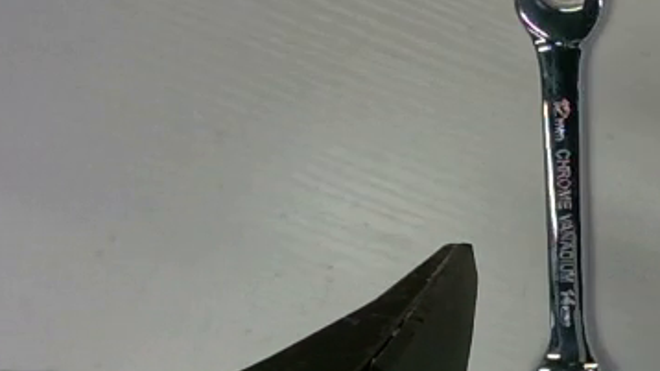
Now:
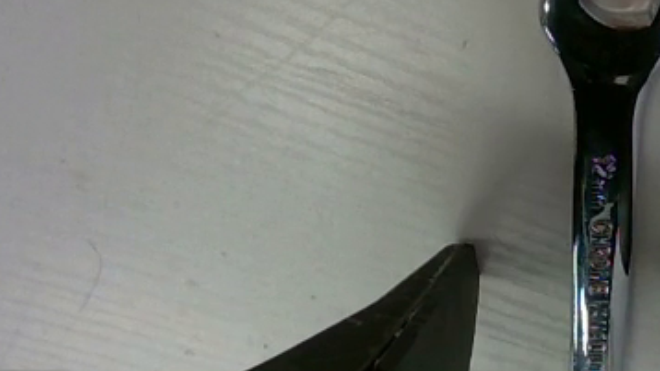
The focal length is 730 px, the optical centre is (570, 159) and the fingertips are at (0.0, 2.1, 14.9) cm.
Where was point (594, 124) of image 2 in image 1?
[553, 76]
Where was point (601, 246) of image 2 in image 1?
[564, 169]
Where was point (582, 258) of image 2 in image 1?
[551, 180]
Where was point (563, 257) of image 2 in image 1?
[539, 183]
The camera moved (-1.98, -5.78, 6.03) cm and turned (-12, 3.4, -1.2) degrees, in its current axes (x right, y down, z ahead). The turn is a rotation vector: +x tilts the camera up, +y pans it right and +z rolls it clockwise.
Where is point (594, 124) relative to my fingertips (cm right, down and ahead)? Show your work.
In image 1: (553, 76)
Lens distortion: small
Corrected for the turn = (553, 76) rotated by (12, -3.4, 1.2) degrees = (511, -86)
Disparity in y = -86 - 124 = -210 px
Pixels from centre = -86 - 159 = -245 px
Depth = (focal length · move down - pixels from centre · move ahead) / disparity = (730 · (-5.78) - (-245) · 6.03) / (-210) = (-4219.4 - (-1477.35)) / (-210) = -2742.05 / (-210) = 13.1 cm
Right of the camera = (x - centre x) · depth / focal length = (594 - 570) · 13.1 / 730 = 0.4 cm
Down from the camera = (y - centre y) · depth / focal length = (124 - 159) · 13.1 / 730 = -0.6 cm
From the fingertips = (right, down, depth) - fingertips = (0.4, -0.6, 13.1) - (0.0, 2.1, 14.9) = (0.4, -2.7, -1.8) cm
If I closed now, would that point be between the fingertips? no
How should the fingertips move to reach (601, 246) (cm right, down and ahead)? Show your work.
In image 1: (564, 169)
Lens distortion: small
Corrected for the turn = (564, 169) rotated by (12, -3.4, 1.2) degrees = (521, 13)
Disparity in y = 13 - 246 = -233 px
Pixels from centre = 13 - 159 = -146 px
Depth = (focal length · move down - pixels from centre · move ahead) / disparity = (730 · (-5.78) - (-146) · 6.03) / (-233) = (-4219.4 - (-880.38)) / (-233) = -3339.02 / (-233) = 14.3 cm
Right of the camera = (x - centre x) · depth / focal length = (601 - 570) · 14.3 / 730 = 0.6 cm
Down from the camera = (y - centre y) · depth / focal length = (246 - 159) · 14.3 / 730 = 1.7 cm
From the fingertips = (right, down, depth) - fingertips = (0.6, 1.7, 14.3) - (0.0, 2.1, 14.9) = (0.6, -0.4, -0.6) cm
If I closed now, would that point be between the fingertips? yes
